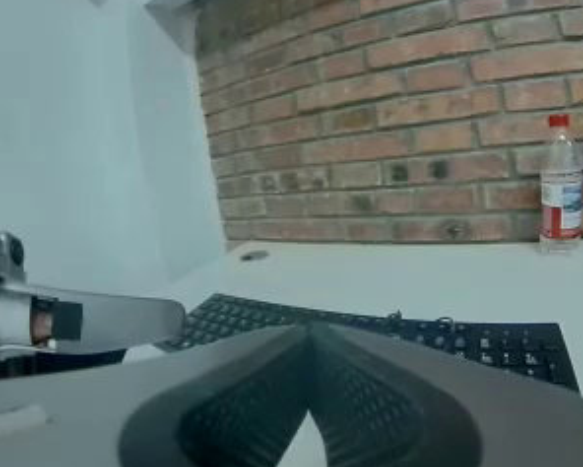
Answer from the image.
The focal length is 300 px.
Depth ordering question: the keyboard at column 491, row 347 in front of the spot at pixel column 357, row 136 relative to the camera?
yes
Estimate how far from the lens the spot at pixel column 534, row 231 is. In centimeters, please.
Roughly 48.7 cm.
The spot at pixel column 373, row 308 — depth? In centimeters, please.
44.0 cm.
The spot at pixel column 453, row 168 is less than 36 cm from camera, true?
no
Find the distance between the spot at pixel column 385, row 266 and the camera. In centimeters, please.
Estimated at 56.0 cm.
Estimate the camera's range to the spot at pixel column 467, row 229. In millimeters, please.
559 mm from the camera.
